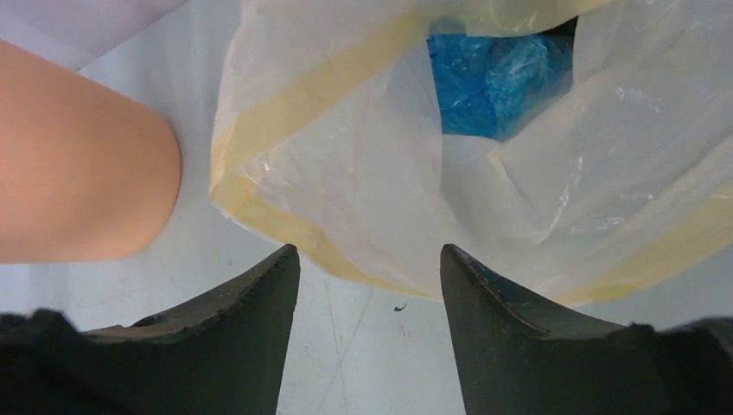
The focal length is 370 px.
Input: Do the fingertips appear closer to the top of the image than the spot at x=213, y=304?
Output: yes
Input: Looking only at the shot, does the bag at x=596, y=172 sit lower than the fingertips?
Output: no
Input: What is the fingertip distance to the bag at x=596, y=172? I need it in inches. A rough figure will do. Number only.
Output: 7
